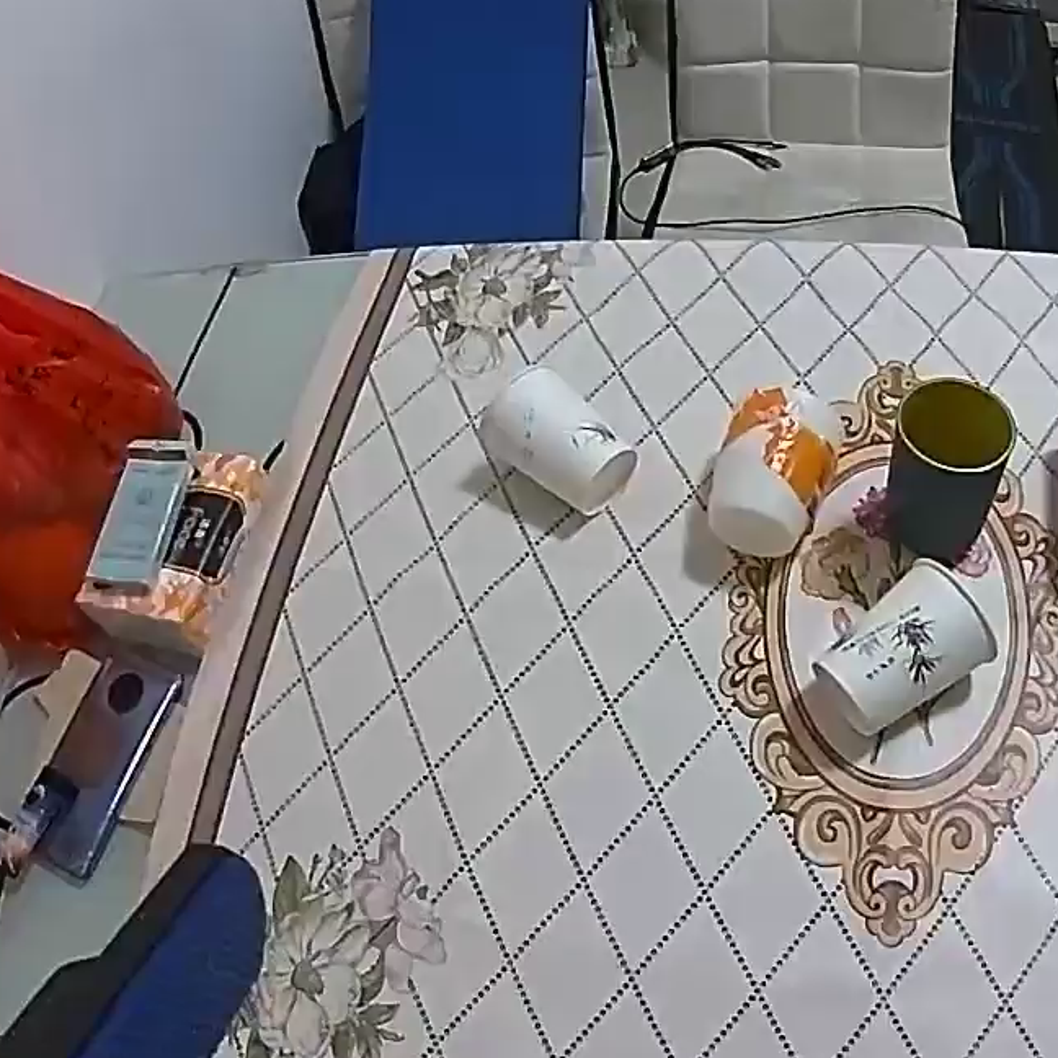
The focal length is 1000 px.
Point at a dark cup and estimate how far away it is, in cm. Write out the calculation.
Position in the image: (954, 430)
Endpoints: (892, 452), (999, 486)
Apparent span = √((999 - 892)² + (486 - 452)²) = 112 px
Actual span ≈ 6.7 cm
Depth = focal length · actual span / apparent span = 1000 · 6.7 / 112 = 59.8 cm
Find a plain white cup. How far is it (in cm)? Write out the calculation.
Position in the image: (536, 430)
Endpoints: (500, 392), (610, 498)
Apparent span = √((610 - 500)² + (498 - 392)²) = 153 px
Actual span ≈ 10.2 cm
Depth = focal length · actual span / apparent span = 1000 · 10.2 / 153 = 66.7 cm
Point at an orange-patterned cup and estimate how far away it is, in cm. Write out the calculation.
Position in the image: (781, 444)
Endpoints: (738, 552), (804, 387)
Apparent span = √((804 - 738)² + (552 - 387)²) = 178 px
Actual span ≈ 11.2 cm
Depth = focal length · actual span / apparent span = 1000 · 11.2 / 178 = 62.9 cm
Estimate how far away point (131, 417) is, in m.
0.662
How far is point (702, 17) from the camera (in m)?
1.237
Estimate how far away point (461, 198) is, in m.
1.200
